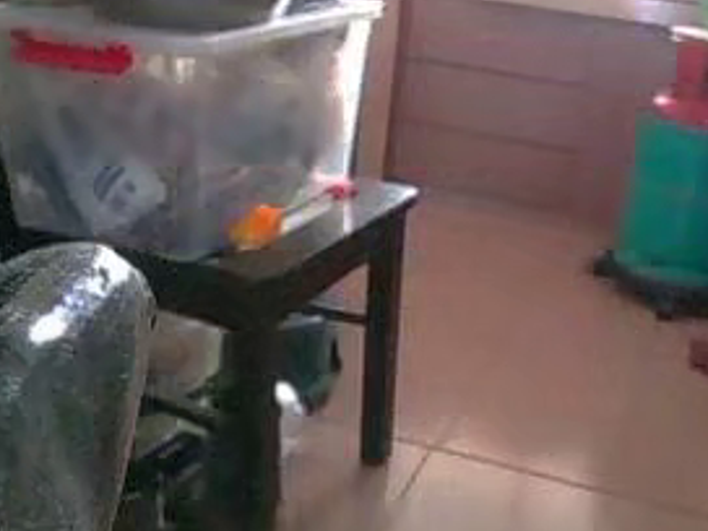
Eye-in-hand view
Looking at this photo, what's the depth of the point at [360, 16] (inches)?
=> I'd say 52.4 inches.
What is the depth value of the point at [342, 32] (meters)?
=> Around 1.314 meters.
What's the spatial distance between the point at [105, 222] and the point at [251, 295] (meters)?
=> Roughly 0.189 meters in a straight line.
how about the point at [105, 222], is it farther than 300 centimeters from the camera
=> No
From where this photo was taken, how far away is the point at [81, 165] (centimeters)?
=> Maybe 116.3 centimeters.
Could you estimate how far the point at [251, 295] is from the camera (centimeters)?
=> 111.6 centimeters, roughly.
